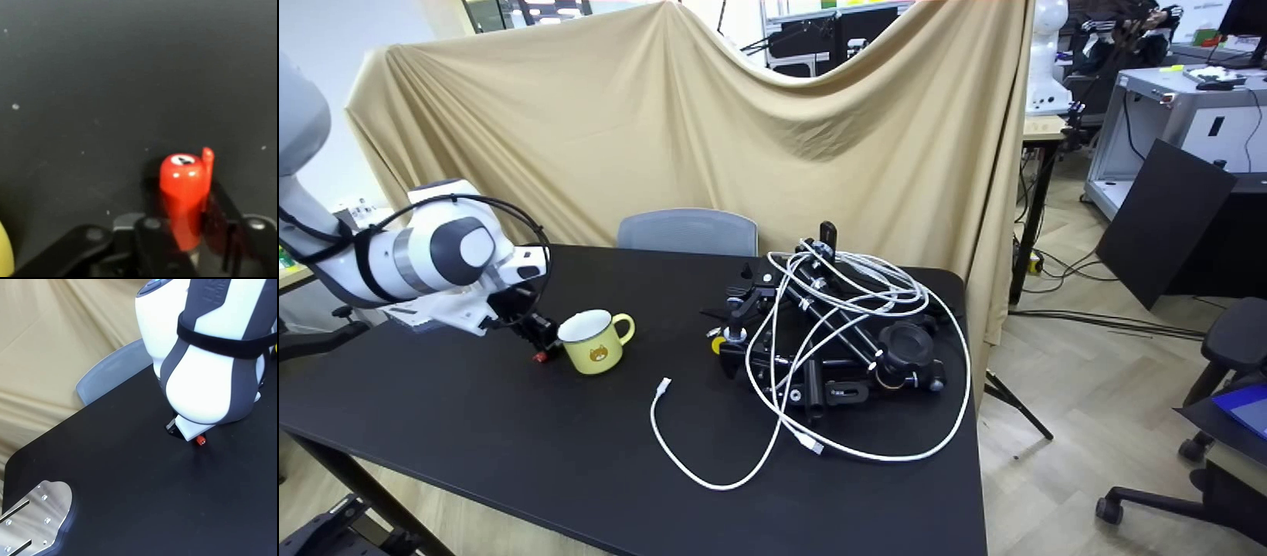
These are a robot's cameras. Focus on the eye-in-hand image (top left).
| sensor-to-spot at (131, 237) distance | 128 millimeters |
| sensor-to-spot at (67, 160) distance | 167 millimeters |
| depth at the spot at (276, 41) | 157 millimeters |
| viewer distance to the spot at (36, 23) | 147 millimeters |
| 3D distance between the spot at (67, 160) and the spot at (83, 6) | 61 millimeters |
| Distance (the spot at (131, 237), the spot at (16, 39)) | 83 millimeters |
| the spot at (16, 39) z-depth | 148 millimeters |
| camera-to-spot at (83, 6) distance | 147 millimeters |
